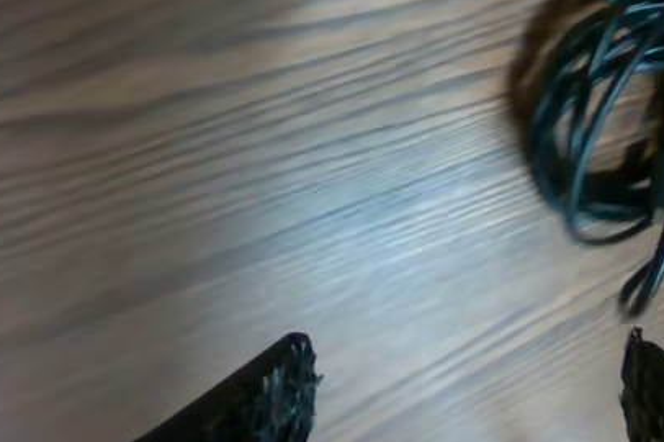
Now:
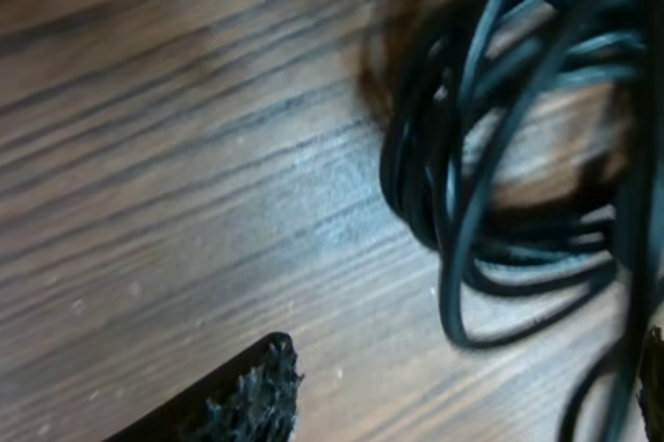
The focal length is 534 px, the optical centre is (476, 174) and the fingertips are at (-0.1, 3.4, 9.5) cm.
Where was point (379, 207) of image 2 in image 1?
[500, 158]
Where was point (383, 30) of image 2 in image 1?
[527, 38]
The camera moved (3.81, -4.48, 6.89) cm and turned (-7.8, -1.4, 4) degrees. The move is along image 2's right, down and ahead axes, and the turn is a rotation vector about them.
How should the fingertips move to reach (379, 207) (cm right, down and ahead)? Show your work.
In image 1: (500, 158)
Lens distortion: small
Corrected for the turn = (500, 158) rotated by (7.8, 1.4, -4) degrees = (510, 82)
Disparity in x = 510 - 379 = 131 px
Pixels from centre = 510 - 476 = 34 px
Depth = (focal length * move right - pixels from centre * move ahead) / disparity = (534 * 3.81 - 34 * 6.89) / 131 = (2034.54 - 234.26) / 131 = 1800.28 / 131 = 13.7 cm
Right of the camera = (x - centre x) * depth / focal length = (379 - 476) * 13.7 / 534 = -2.5 cm
Down from the camera = (y - centre y) * depth / focal length = (207 - 174) * 13.7 / 534 = 0.8 cm
From the fingertips = (right, down, depth) - fingertips = (-2.5, 0.8, 13.7) - (-0.1, 3.4, 9.5) = (-2.4, -2.6, 4.2) cm
Is that point where the fingertips would close? no
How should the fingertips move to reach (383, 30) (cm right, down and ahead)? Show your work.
In image 1: (527, 38)
Lens distortion: small
Corrected for the turn = (527, 38) rotated by (7.8, 1.4, -4) degrees = (530, -47)
Disparity in x = 530 - 383 = 147 px
Pixels from centre = 530 - 476 = 54 px
Depth = (focal length * move right - pixels from centre * move ahead) / disparity = (534 * 3.81 - 54 * 6.89) / 147 = (2034.54 - 372.06) / 147 = 1662.48 / 147 = 11.3 cm
Right of the camera = (x - centre x) * depth / focal length = (383 - 476) * 11.3 / 534 = -2.0 cm
Down from the camera = (y - centre y) * depth / focal length = (30 - 174) * 11.3 / 534 = -3.0 cm
From the fingertips = (right, down, depth) - fingertips = (-2.0, -3.0, 11.3) - (-0.1, 3.4, 9.5) = (-1.9, -6.4, 1.8) cm
Is that point where the fingertips would close? no
